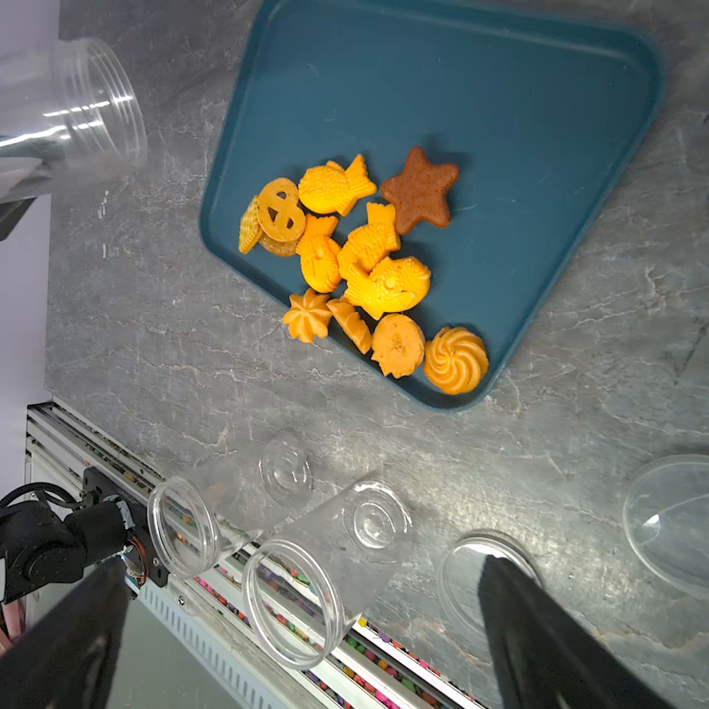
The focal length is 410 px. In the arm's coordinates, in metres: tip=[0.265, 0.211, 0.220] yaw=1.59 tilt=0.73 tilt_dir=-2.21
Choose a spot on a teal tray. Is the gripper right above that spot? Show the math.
Teal tray: at (505, 95)
Going straight down, the gripper lands at: (491, 425)
Offset right in the image ≈ 0.005 m
Offset up in the image ≈ 0.193 m
Image right, in the arm's axes = (cos(yaw), sin(yaw)) = (cos(1.59), sin(1.59)) = (-0.019, 1.000)
Image up, in the arm's axes = (-sin(yaw), cos(yaw)) = (-1.000, -0.019)
Move = offset right · image right + offset up · image up = 0.005 · (-0.019, 1.000) + 0.193 · (-1.000, -0.019) = (-0.193, 0.001) m
New position = tip + move = (0.265, 0.211) + (-0.193, 0.001) = (0.072, 0.212) m
Distance to move = √((-0.193)² + 0.001²) = 0.193 m
Lined up (within 0.02 m)? 0.193 ≥ 0.02, so no
